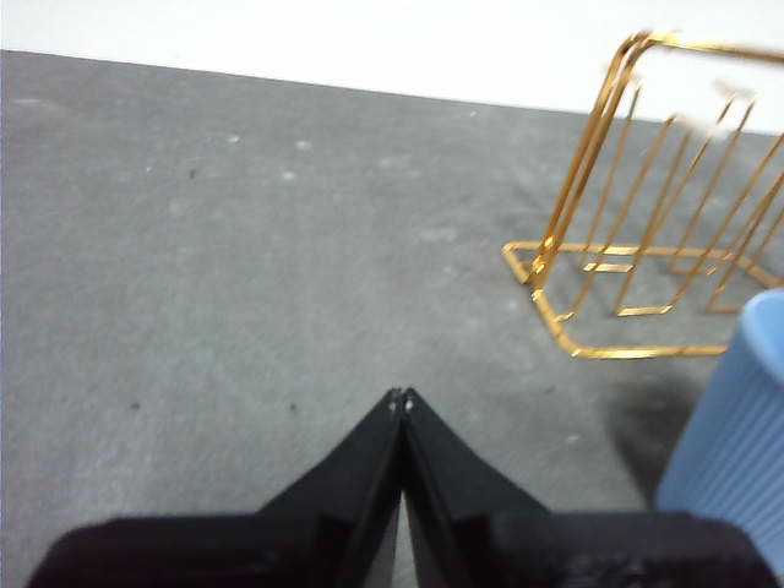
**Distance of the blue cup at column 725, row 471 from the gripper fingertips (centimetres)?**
15.7 cm.

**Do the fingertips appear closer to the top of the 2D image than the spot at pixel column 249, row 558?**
Yes.

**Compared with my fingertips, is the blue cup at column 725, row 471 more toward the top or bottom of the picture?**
Bottom.

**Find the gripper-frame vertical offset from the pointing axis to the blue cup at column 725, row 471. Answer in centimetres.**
Down 6.8 cm.

